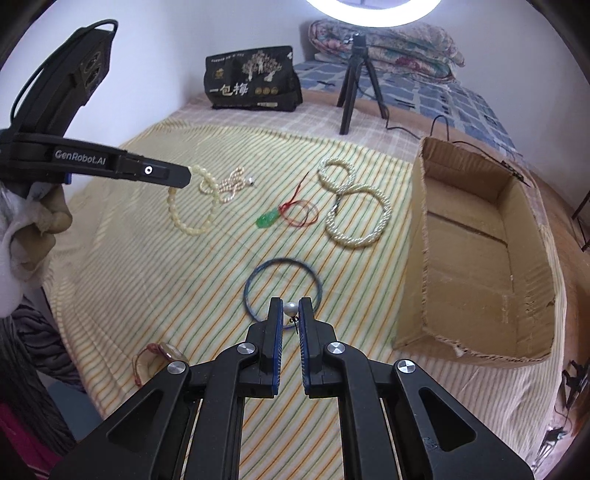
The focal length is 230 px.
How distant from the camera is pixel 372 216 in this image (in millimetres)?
243

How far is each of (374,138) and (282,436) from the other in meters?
0.43

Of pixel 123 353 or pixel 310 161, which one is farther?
pixel 310 161

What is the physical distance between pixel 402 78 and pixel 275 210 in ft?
3.20

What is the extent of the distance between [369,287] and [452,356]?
0.10 metres

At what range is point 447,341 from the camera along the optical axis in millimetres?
106

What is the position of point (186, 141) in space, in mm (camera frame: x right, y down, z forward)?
(-205, -203, 379)

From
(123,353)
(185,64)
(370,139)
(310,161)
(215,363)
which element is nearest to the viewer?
(215,363)

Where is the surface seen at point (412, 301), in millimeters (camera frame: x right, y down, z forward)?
(90, 41, 148)

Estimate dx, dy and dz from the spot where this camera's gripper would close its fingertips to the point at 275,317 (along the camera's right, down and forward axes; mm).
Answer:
(-8, -4, -29)

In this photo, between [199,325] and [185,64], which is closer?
[199,325]

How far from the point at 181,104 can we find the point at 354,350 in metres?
0.73

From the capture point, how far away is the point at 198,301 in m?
0.20

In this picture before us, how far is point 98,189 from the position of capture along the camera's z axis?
1.110ft

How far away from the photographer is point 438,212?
0.763ft

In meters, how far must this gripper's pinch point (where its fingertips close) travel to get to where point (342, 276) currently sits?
0.09

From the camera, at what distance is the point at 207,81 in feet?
1.39

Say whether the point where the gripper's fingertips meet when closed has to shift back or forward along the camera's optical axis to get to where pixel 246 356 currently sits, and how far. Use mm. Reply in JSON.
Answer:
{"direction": "back", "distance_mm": 56}

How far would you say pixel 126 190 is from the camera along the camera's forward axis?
317 mm

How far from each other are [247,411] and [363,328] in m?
0.12

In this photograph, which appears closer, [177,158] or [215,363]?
[215,363]

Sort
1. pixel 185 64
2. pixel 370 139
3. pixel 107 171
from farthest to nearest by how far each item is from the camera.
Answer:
pixel 185 64 → pixel 370 139 → pixel 107 171

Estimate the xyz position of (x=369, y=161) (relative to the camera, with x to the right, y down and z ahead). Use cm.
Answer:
(11.4, -12.0, 29.7)

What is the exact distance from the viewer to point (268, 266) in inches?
8.59

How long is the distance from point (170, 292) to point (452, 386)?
289mm

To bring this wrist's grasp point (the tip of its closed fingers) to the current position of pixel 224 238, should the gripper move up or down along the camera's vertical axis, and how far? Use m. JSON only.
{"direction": "up", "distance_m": 0.044}

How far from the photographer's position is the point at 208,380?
2.38 inches
